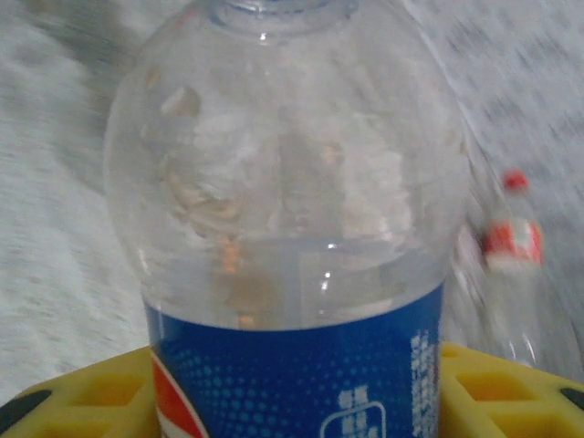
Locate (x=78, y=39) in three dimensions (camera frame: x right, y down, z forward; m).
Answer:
(-0.122, -0.100, 0.198)

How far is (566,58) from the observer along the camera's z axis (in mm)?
424

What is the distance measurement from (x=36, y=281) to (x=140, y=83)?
124 millimetres

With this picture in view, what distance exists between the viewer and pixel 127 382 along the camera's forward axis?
68mm

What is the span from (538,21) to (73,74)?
48.1 cm

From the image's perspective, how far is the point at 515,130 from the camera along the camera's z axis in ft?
1.682

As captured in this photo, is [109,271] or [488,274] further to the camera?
[488,274]

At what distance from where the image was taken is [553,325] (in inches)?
24.62

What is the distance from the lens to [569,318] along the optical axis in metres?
0.691

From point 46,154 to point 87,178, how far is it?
21mm

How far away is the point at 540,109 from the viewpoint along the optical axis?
47.6 cm

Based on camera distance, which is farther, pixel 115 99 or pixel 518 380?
pixel 115 99

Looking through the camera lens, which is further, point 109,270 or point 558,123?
point 558,123

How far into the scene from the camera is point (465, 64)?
48.1cm

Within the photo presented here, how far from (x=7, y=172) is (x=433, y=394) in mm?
202

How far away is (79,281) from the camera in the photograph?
18.3 cm

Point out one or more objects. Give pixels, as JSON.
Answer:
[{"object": "blue-label bottle", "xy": [292, 228]}]

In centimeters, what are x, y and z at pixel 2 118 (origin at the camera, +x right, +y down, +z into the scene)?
(-14.2, -4.9, 17.1)
